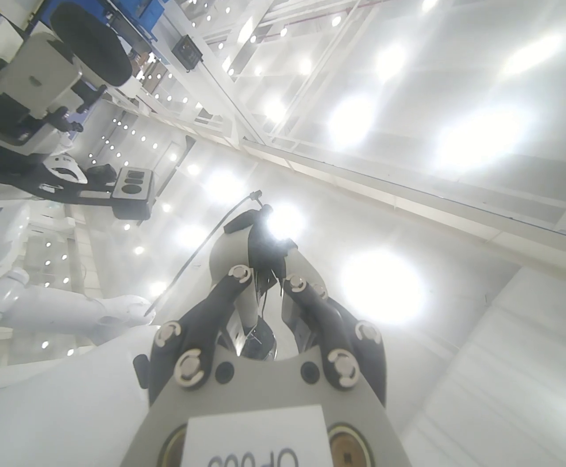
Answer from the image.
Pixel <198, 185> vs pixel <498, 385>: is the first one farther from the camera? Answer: Yep
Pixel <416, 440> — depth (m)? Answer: Around 1.24 m
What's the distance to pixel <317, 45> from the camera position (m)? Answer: Around 3.83 m
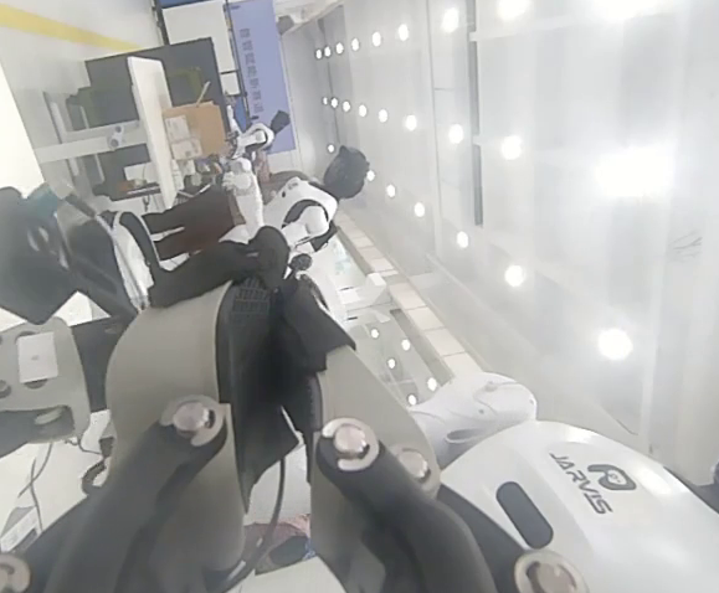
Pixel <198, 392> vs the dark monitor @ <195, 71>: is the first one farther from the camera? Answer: Nope
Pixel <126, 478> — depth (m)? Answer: Around 0.08 m
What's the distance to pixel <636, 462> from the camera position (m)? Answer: Around 0.52 m
